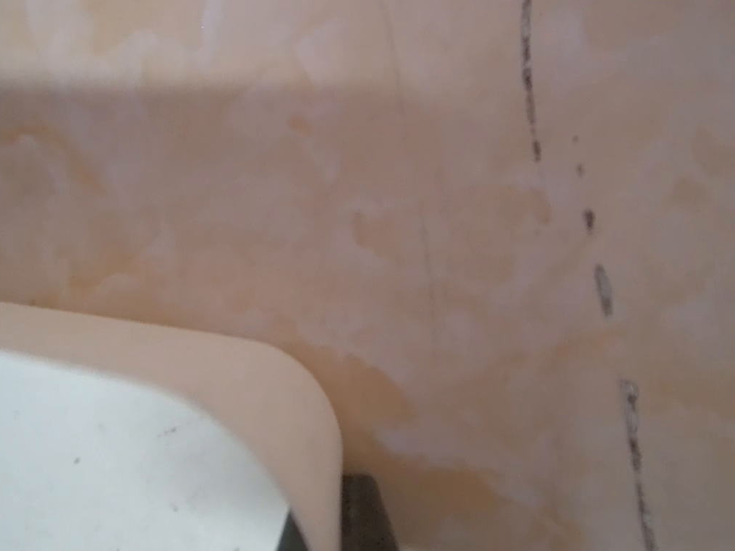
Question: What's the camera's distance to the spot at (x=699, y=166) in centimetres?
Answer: 8.5 cm

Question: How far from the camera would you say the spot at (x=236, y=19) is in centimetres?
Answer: 9.5 cm

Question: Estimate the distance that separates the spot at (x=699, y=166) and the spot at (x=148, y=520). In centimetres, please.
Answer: 12.9 cm

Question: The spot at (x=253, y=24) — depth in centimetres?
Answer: 9.4 cm

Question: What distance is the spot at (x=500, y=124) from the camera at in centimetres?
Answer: 8.9 cm

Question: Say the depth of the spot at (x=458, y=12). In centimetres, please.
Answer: 8.8 cm

